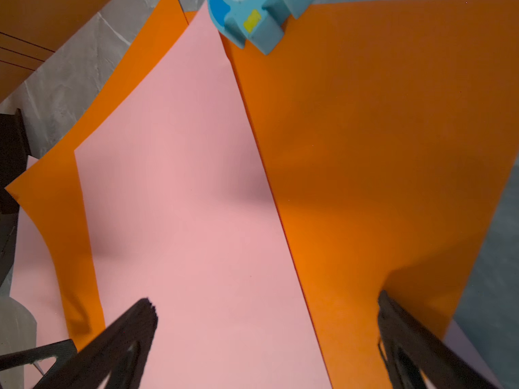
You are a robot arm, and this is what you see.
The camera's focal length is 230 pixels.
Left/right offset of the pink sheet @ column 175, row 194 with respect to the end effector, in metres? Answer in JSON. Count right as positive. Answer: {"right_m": -0.067}
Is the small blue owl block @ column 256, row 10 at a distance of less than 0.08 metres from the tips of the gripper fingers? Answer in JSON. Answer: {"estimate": false}
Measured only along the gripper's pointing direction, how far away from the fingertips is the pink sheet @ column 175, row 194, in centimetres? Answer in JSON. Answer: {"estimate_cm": 8.3}
